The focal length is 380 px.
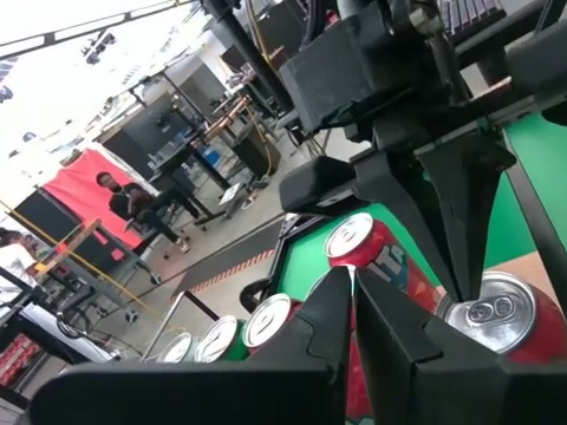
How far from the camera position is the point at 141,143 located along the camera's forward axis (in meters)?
4.268

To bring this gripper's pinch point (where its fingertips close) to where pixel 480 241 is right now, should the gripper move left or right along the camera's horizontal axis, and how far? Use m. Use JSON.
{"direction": "right", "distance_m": 0.078}

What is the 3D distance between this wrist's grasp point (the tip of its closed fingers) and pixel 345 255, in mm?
220

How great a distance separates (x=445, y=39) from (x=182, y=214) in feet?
16.647

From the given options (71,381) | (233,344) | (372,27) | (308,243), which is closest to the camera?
(71,381)

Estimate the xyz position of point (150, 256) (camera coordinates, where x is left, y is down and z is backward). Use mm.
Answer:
(1705, 575, -5100)

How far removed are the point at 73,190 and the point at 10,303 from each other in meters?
1.824

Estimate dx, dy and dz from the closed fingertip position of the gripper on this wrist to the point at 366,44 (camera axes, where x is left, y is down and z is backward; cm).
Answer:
(-1.2, -8.4, -3.5)

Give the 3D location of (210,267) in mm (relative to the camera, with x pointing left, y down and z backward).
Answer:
(687, 527, -3734)

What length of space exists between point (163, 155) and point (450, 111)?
4.443 m

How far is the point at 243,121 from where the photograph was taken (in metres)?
5.036

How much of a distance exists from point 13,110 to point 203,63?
219.6 cm

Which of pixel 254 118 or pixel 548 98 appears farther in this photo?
pixel 254 118

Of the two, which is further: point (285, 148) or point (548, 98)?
point (285, 148)

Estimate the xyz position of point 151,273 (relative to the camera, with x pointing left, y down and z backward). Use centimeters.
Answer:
(156.7, 73.1, -472.4)

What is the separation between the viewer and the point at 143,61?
4.890 m

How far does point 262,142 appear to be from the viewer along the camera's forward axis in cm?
469.6

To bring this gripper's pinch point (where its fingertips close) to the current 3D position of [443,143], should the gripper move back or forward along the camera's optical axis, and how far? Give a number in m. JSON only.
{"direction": "forward", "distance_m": 0.066}

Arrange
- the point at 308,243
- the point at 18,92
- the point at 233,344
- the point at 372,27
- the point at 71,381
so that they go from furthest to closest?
the point at 18,92
the point at 308,243
the point at 233,344
the point at 372,27
the point at 71,381

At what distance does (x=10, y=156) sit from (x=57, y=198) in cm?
74.6

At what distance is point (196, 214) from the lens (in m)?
4.725

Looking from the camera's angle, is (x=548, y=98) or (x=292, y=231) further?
(x=292, y=231)

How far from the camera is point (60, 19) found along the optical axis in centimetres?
351.1

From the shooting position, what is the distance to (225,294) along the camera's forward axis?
3058 millimetres

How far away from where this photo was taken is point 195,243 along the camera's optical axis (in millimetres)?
4686

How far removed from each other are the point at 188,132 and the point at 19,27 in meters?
1.675

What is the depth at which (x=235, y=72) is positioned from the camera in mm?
5140
